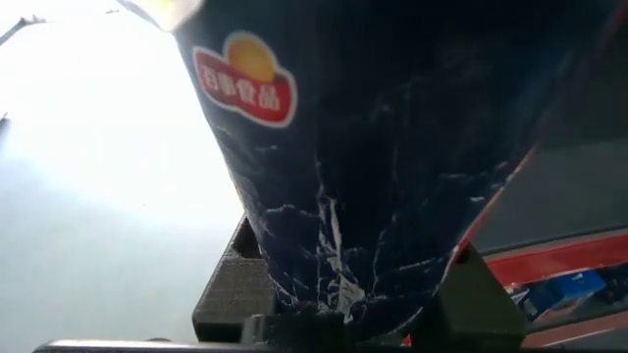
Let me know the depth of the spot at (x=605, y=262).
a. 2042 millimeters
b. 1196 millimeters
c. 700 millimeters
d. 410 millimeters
d
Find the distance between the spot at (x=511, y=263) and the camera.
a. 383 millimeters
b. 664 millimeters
a
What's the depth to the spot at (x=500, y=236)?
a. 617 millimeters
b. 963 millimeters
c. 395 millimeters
c
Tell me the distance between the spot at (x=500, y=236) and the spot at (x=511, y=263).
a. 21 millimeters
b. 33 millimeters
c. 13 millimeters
b
